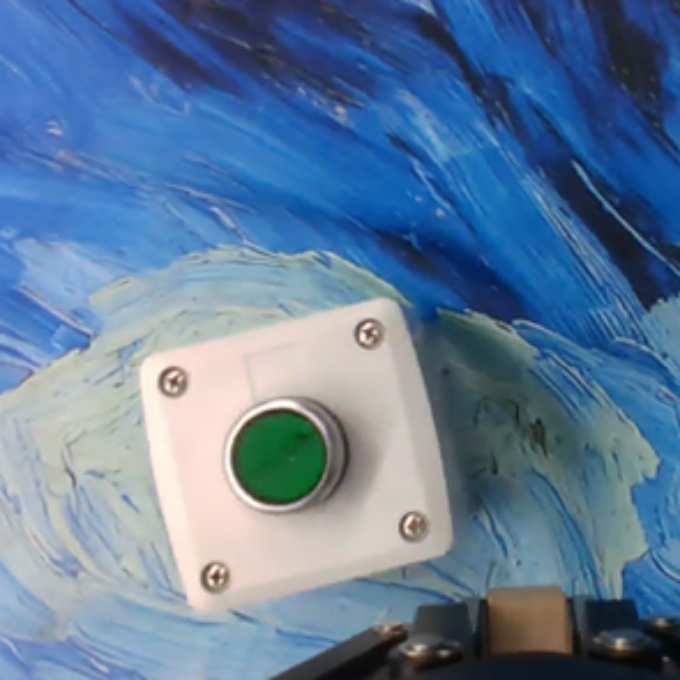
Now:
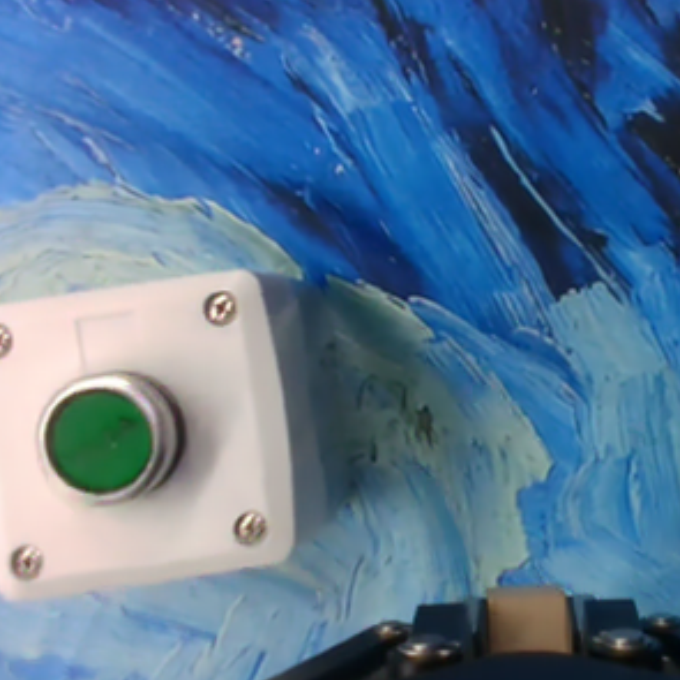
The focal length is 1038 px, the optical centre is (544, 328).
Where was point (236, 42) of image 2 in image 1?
[338, 110]
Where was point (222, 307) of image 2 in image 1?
[370, 333]
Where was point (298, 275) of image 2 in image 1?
[412, 310]
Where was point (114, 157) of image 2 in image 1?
[239, 222]
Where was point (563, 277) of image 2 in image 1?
[651, 290]
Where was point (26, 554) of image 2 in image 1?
[213, 570]
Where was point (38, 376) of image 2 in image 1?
[213, 408]
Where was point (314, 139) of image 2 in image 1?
[415, 188]
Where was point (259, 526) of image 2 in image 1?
[421, 524]
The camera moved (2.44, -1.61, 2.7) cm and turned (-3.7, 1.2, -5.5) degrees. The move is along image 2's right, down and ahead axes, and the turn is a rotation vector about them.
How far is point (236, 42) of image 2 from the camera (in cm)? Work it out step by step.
In image 1: (338, 110)
Lens distortion: small
Without the rotation = (338, 110) rotated by (3.7, -1.2, 5.5) degrees = (337, 18)
Disparity in x = 337 - 236 = 101 px
Pixels from centre = 337 - 544 = -207 px
Depth = (focal length * move right - pixels from centre * move ahead) / disparity = (1038 * 2.44 - (-207) * 2.7) / 101 = (2532.72 - (-558.9)) / 101 = 3091.62 / 101 = 30.6 cm
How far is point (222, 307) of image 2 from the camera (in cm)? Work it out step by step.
In image 1: (370, 333)
Lens distortion: small
Without the rotation = (370, 333) rotated by (3.7, -1.2, 5.5) degrees = (351, 248)
Disparity in x = 351 - 222 = 129 px
Pixels from centre = 351 - 544 = -193 px
Depth = (focal length * move right - pixels from centre * move ahead) / disparity = (1038 * 2.44 - (-193) * 2.7) / 129 = (2532.72 - (-521.1)) / 129 = 3053.82 / 129 = 23.7 cm
